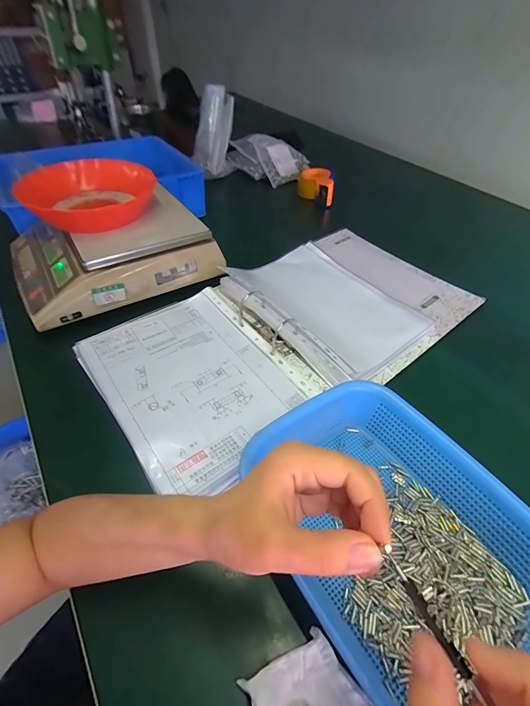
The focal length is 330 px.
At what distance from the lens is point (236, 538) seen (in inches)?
6.95

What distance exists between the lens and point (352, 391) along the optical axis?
396mm

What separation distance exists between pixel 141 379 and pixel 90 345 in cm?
9.9

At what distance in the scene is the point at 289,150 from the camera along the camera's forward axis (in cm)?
95.9

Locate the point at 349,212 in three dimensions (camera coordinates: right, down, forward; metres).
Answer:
(0.322, -0.537, 1.274)

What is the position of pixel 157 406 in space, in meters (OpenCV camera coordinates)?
(-0.139, 0.070, 0.432)

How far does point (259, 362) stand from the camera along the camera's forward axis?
48.9cm

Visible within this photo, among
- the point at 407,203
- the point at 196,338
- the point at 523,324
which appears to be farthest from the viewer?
the point at 407,203

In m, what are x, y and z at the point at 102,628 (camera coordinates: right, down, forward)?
(-0.138, 0.233, 0.283)

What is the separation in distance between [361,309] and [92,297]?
0.432 meters

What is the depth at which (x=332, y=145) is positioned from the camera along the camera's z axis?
3.698 feet

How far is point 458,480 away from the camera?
1.189 feet

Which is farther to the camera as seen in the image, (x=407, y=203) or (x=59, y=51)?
(x=407, y=203)

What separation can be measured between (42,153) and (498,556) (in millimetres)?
980

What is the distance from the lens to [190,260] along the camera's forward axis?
0.562 metres

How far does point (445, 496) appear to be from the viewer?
368 millimetres

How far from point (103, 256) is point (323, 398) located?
14.34 inches

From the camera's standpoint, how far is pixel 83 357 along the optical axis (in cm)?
48.0

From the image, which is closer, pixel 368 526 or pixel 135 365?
pixel 368 526

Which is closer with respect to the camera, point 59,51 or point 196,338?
point 196,338

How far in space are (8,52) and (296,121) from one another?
4.413 feet

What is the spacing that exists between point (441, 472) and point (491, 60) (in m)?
2.160

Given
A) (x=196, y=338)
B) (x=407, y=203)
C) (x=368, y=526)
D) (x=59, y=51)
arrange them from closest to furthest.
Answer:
(x=368, y=526) < (x=196, y=338) < (x=59, y=51) < (x=407, y=203)
